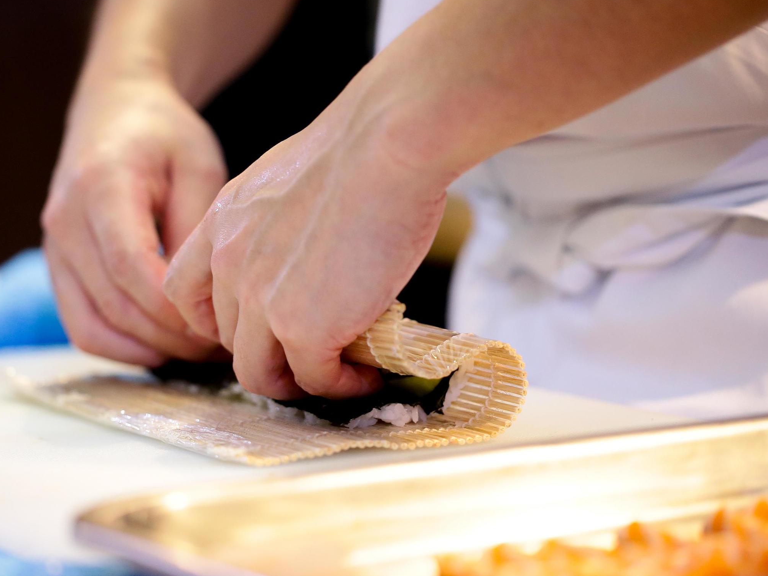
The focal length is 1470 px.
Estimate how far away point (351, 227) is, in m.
0.545
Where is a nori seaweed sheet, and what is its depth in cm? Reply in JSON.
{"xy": [319, 403], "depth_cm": 63.3}
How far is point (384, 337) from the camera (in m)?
0.575
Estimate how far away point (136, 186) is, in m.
0.718
